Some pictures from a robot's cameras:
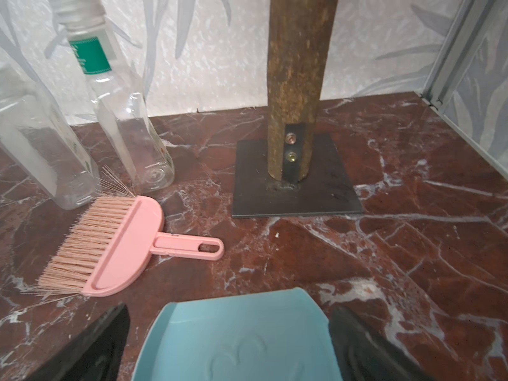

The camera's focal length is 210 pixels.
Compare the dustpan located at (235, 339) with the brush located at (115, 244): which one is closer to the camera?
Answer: The dustpan
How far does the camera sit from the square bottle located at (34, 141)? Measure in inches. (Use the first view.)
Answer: Approximately 8.4 in
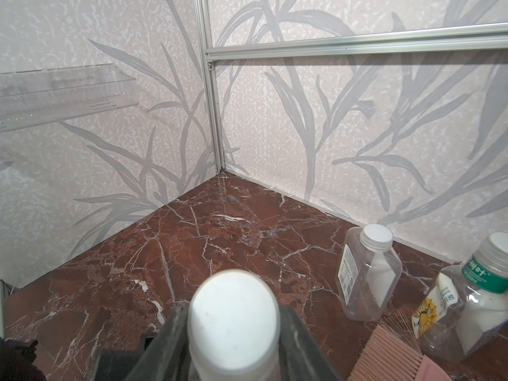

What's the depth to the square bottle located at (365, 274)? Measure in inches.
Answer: Approximately 13.5 in
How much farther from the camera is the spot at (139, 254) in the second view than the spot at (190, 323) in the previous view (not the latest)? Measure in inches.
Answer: 13.8 in
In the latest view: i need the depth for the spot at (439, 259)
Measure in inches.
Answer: Approximately 20.4 in
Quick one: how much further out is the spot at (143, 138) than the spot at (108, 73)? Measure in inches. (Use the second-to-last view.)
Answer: Approximately 1.7 in
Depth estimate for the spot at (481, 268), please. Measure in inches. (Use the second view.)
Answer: Approximately 11.4 in
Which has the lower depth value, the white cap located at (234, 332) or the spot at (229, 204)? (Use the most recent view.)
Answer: The white cap located at (234, 332)
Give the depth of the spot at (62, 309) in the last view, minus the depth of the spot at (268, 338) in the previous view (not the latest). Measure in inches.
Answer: 9.4 in
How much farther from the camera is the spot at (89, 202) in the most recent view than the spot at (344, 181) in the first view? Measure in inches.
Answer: 11.4 in
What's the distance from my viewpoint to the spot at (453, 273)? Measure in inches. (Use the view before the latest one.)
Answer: Approximately 8.1 in
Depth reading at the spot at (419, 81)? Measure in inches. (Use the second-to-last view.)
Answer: Approximately 17.6 in
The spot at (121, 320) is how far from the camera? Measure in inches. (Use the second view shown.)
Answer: Approximately 15.6 in
